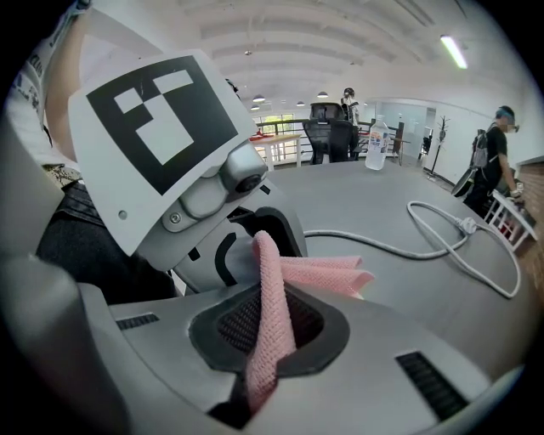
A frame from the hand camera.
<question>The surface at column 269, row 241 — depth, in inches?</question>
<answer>4.4</answer>
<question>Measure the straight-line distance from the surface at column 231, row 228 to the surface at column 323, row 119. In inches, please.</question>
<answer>52.6</answer>
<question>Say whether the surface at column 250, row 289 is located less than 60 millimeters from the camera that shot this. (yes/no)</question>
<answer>no</answer>
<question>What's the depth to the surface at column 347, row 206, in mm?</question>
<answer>243</answer>
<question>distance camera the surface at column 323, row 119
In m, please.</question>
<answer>0.960</answer>
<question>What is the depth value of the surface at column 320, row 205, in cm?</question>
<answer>25.7</answer>
